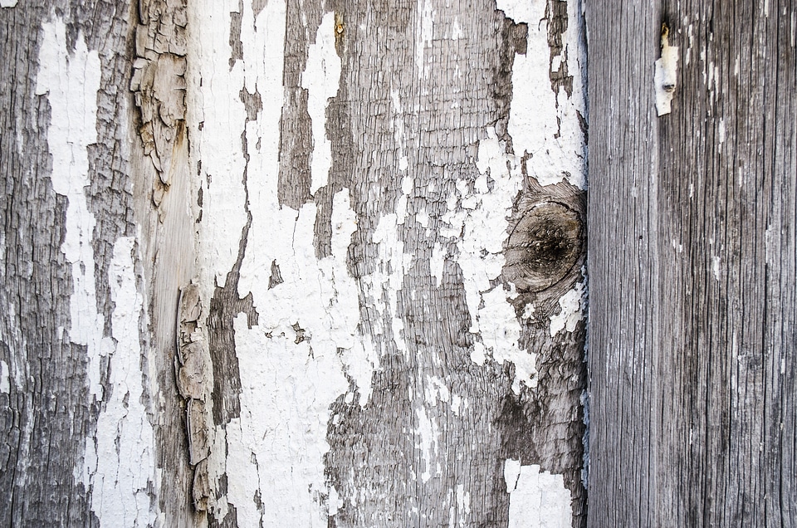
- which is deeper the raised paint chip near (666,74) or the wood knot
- In terms of distance to the camera, between the raised paint chip near (666,74) and the wood knot the larger belongs to the wood knot.
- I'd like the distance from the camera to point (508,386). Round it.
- Point (508,386) appears at a camera distance of 23 centimetres.
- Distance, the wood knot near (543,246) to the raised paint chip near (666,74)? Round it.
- The wood knot near (543,246) and the raised paint chip near (666,74) sit about 8 centimetres from each other.
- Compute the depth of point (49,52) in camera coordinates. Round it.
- The distance from the camera to point (49,52) is 19 centimetres.
